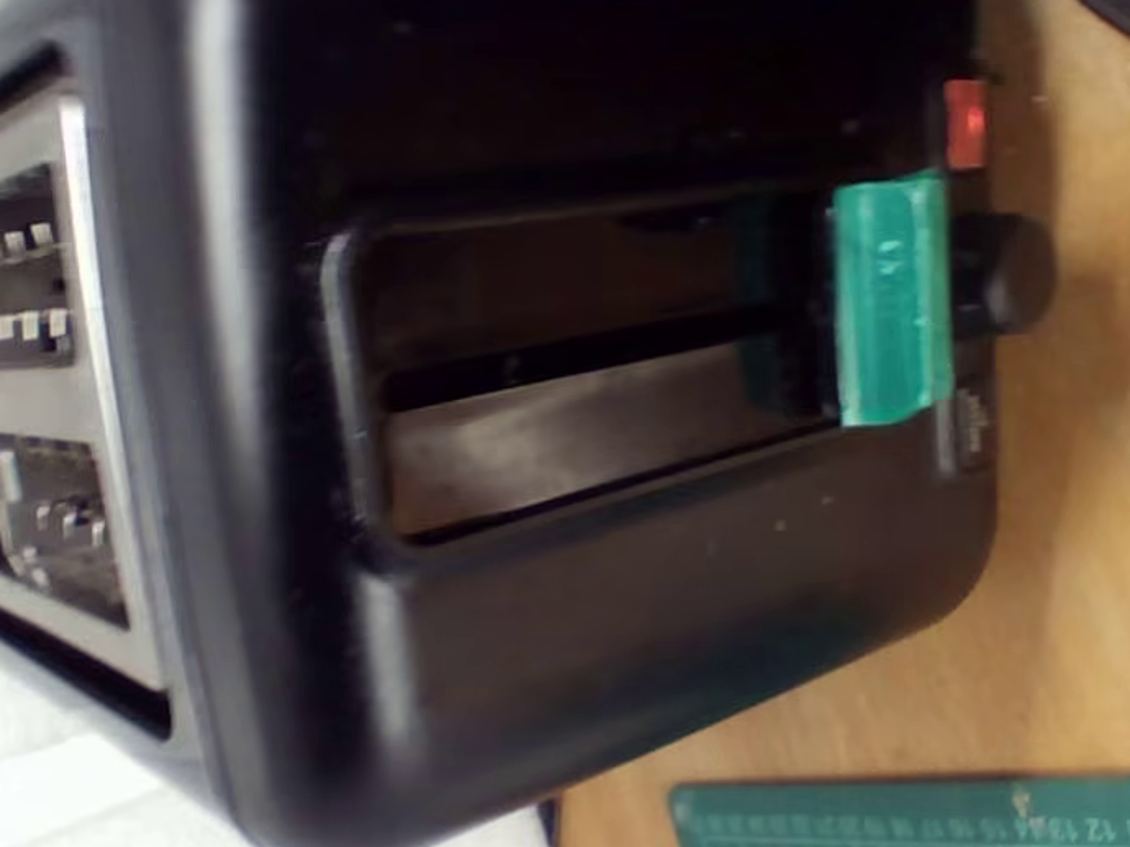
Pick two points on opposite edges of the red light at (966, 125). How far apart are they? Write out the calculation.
Physical span ≈ 2.5 cm
Endpoints: (966, 79), (966, 169)
Apparent span = 169 − 79 = 90 px
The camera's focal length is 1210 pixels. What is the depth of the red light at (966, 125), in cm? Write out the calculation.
Depth = focal length × physical span ÷ apparent span = 1210 × 2.5 ÷ 90 = 33.6 cm
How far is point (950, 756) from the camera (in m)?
0.45
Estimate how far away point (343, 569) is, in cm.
24.5
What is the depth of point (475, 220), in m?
0.25
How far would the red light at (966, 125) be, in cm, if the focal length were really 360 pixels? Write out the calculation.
Depth = focal length × physical span ÷ apparent span = 360 × 2.5 ÷ 90 = 10.0 cm
